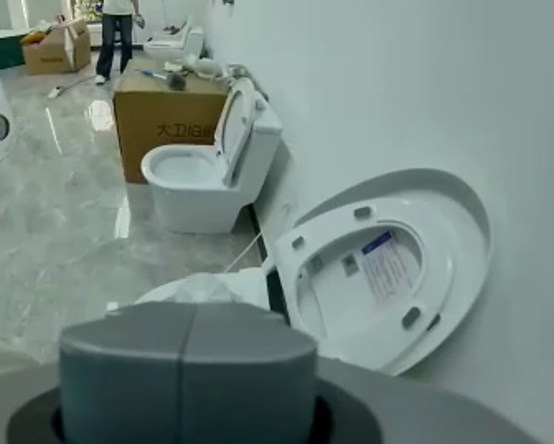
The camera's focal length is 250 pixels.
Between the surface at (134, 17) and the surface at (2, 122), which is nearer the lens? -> the surface at (2, 122)
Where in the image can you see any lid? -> (393, 266)
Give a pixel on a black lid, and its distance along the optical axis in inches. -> no black lid in this image
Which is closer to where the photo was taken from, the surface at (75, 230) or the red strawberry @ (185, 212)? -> not found
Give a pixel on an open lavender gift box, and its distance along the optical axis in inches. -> can't see any open lavender gift box
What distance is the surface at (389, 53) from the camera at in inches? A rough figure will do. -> 23 in
